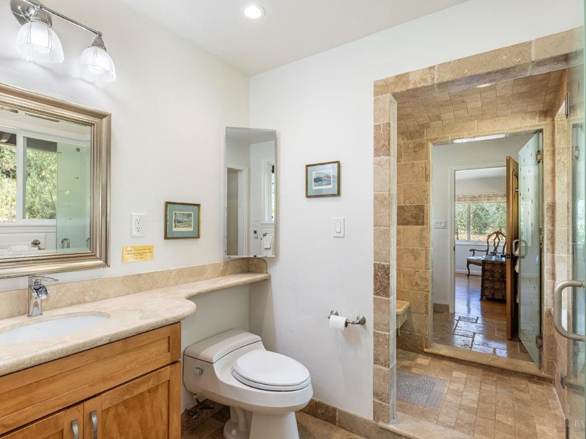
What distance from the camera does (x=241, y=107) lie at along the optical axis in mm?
2442

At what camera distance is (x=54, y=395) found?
3.12ft

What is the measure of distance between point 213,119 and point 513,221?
10.6ft

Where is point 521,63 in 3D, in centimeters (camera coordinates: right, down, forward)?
(112, -77, 155)

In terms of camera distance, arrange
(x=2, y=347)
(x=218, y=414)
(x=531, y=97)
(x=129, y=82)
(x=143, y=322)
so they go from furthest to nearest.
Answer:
(x=531, y=97), (x=218, y=414), (x=129, y=82), (x=143, y=322), (x=2, y=347)

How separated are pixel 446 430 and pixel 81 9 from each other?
3059mm

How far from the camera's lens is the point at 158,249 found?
1.83 meters

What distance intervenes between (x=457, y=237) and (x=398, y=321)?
645 cm

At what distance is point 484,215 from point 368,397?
24.0 ft

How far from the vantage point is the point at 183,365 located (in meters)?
1.89

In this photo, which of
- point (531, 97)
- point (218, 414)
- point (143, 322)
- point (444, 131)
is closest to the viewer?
point (143, 322)

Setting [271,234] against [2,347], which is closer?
[2,347]

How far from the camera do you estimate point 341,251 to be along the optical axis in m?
2.06

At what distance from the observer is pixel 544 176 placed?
2579mm

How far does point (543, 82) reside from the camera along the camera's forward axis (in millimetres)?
2247

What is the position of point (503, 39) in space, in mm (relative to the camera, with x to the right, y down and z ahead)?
(1060, -910, 1593)

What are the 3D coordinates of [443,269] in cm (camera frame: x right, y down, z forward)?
(213, 71, 447)

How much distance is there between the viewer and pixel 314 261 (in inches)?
85.6

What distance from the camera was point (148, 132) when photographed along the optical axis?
5.82ft

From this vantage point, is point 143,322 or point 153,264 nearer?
point 143,322

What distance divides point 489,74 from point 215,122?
1.69 m

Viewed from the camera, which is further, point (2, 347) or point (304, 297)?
point (304, 297)

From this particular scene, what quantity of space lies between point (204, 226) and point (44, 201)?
0.94 m
